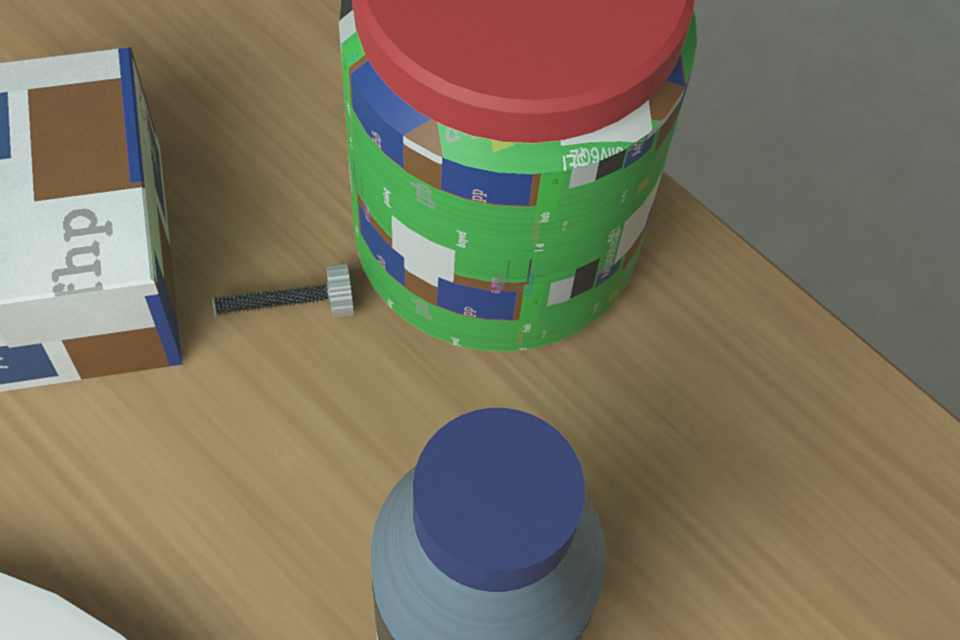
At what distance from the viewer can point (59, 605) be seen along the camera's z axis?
342 mm

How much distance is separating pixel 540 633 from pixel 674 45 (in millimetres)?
126

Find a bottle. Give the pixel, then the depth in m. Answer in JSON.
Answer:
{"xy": [489, 537], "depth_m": 0.247}

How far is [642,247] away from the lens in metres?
0.416

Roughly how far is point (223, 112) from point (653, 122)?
0.531ft

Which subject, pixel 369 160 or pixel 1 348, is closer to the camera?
pixel 369 160

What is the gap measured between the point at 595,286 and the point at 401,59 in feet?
0.326

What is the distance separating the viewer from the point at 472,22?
30.4cm

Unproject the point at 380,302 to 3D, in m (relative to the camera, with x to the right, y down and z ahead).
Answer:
(-0.028, -0.005, 0.405)

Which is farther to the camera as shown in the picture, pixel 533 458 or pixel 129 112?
pixel 129 112

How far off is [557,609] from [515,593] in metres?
0.013

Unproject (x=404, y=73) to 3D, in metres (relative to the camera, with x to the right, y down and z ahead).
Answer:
(-0.016, -0.051, 0.301)

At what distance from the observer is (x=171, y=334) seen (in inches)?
14.79

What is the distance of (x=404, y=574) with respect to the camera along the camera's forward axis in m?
0.270

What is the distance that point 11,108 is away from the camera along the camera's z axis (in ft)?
1.212

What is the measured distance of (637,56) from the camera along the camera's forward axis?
30.2 centimetres

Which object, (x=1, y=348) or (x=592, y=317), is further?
(x=592, y=317)

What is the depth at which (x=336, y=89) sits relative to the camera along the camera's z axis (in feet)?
1.431
